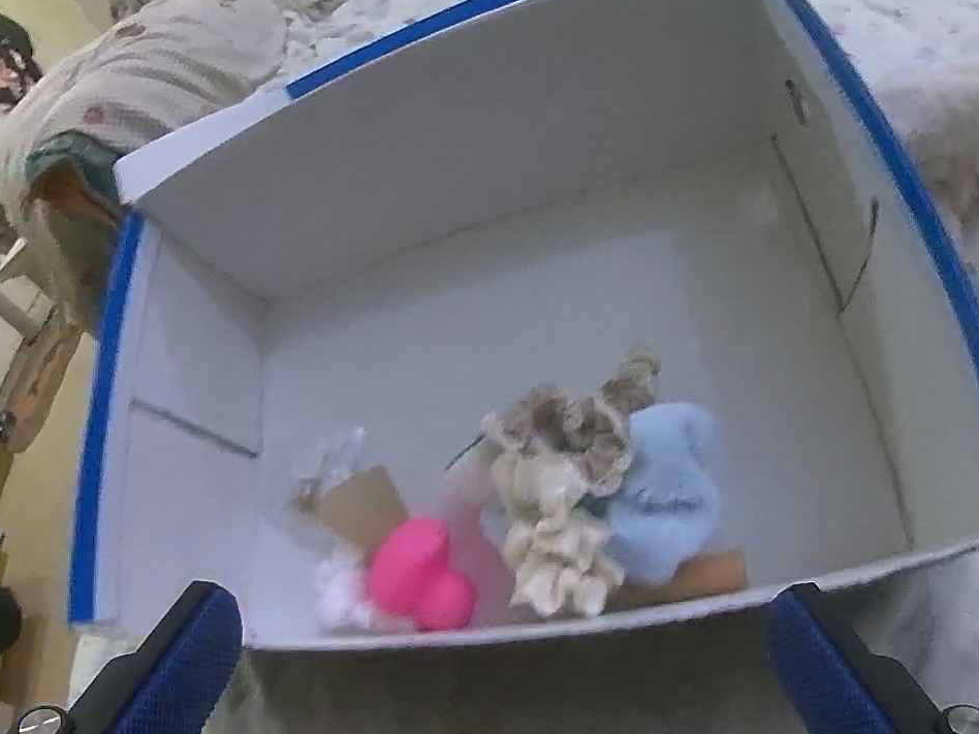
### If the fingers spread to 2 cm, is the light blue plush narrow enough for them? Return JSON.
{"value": false}

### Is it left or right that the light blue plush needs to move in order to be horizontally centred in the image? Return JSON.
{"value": "left"}

